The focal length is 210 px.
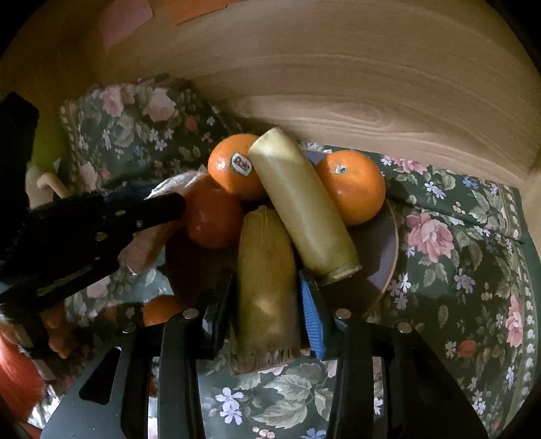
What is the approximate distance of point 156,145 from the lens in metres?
0.217

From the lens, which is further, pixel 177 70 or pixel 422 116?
pixel 177 70

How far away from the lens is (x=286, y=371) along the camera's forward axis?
0.369 feet

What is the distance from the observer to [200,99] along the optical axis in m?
0.205

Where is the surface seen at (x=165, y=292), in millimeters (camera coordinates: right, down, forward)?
(-89, 62, 165)

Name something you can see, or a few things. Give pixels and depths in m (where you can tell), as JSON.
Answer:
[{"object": "flowery cloth", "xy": [456, 256]}, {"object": "small orange", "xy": [162, 309], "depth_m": 0.125}, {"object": "wooden wall", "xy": [338, 84], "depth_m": 0.186}, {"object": "red tomato", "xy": [212, 220], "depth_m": 0.145}, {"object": "brown plate", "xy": [388, 243], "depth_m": 0.138}, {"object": "sticker", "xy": [242, 163], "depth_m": 0.158}]

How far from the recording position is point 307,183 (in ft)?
0.413

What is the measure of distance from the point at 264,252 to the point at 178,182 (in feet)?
0.287

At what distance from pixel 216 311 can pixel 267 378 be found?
0.077 metres

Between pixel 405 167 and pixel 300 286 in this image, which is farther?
pixel 405 167

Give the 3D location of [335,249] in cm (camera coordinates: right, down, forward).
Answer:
(4.0, 1.5, 11.5)

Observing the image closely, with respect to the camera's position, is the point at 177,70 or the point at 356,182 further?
the point at 177,70

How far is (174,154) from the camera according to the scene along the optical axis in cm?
23.0

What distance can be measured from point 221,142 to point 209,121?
91 millimetres

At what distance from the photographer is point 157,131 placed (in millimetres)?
209

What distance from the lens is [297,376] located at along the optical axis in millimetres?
109

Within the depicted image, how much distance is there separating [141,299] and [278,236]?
143 mm

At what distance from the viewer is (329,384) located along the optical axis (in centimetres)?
10.2
